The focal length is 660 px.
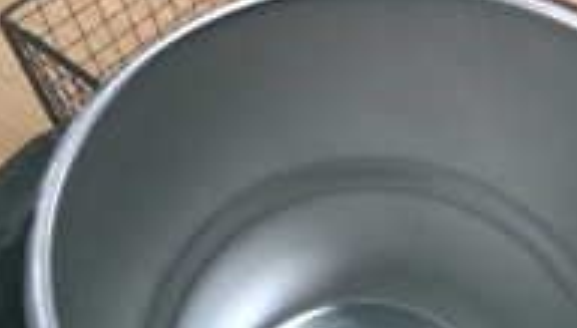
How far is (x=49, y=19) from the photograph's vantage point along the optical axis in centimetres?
40.8

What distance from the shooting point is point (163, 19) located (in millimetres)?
392

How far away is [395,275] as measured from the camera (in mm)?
113

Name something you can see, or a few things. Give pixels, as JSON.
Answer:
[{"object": "stainless steel cup", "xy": [410, 251]}]

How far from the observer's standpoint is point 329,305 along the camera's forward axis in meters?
0.12

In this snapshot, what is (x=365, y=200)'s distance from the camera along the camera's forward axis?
107 mm

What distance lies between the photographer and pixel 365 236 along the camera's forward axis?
110 millimetres

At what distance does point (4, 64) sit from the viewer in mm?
385

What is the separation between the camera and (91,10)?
0.41 m
